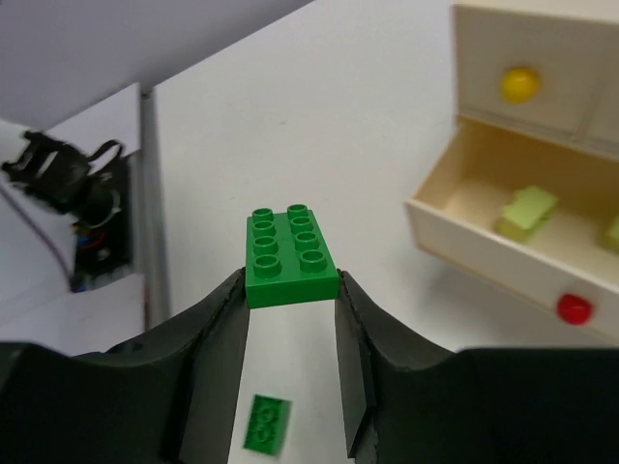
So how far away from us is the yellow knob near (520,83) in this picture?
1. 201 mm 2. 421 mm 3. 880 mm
1.
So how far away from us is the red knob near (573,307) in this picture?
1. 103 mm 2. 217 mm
2.
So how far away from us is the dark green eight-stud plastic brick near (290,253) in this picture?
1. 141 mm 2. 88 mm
1.
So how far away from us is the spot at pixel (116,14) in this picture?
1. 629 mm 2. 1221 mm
1.
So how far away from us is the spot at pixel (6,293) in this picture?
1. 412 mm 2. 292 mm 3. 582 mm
3.
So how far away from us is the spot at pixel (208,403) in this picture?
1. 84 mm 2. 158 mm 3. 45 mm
1.
